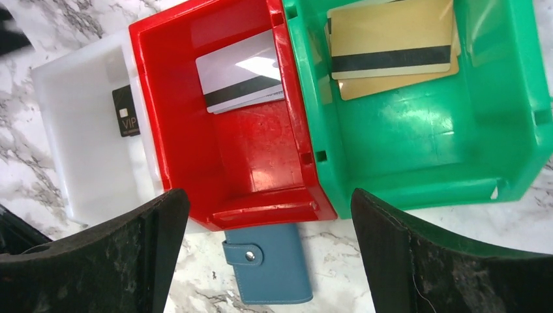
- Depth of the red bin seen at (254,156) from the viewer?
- Looks like 27.3 centimeters.
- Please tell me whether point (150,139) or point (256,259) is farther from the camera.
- The more distant is point (256,259).
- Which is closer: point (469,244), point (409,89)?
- Point (469,244) is the nearer one.
